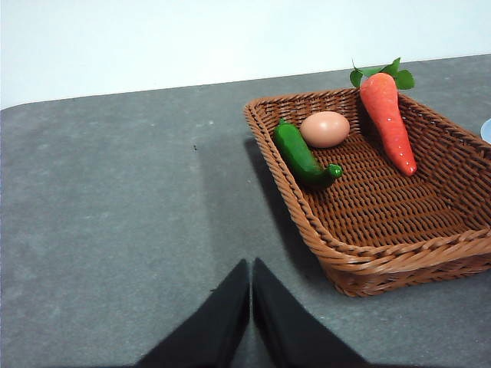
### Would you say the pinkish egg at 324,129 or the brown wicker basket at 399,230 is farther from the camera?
The pinkish egg

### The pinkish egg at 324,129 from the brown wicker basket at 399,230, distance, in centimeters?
15.2 centimeters

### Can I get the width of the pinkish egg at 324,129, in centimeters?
6.0 centimeters

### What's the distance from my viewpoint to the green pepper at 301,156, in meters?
0.360 meters

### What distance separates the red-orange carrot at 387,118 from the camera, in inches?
15.3 inches

